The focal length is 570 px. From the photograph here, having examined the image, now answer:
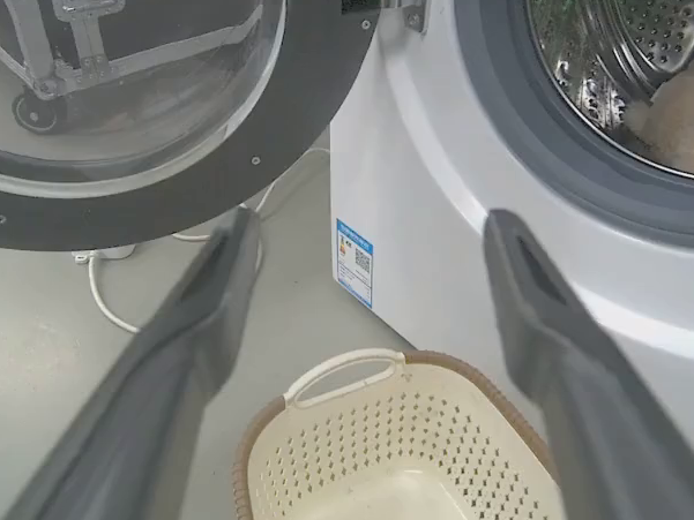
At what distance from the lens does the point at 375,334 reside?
0.756m

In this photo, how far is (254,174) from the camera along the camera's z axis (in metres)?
0.506

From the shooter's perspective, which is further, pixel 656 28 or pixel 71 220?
pixel 656 28

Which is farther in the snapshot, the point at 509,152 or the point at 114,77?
the point at 509,152

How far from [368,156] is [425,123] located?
0.287 ft

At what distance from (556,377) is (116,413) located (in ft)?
0.189

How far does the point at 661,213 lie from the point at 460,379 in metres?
0.230

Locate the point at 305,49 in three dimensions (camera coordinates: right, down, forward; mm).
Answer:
(-35, -172, 444)

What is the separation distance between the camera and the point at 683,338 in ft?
1.366

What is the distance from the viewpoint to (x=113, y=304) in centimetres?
80.4

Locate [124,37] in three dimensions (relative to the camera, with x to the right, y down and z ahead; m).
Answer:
(-0.138, -0.137, 0.334)

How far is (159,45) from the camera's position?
1.128ft

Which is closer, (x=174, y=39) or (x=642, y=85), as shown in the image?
(x=174, y=39)

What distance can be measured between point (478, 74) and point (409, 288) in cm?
27.1

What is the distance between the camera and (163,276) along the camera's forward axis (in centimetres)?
84.4

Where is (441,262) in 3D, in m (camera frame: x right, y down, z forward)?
(0.097, 0.001, 0.585)

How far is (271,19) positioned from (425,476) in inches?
18.74

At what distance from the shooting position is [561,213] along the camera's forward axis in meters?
0.462

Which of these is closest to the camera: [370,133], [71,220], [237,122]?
[237,122]

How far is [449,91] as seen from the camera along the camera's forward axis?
493mm

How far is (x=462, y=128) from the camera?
50.2cm

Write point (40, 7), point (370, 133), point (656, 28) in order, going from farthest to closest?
point (656, 28) → point (370, 133) → point (40, 7)

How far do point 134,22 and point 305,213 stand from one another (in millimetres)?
628
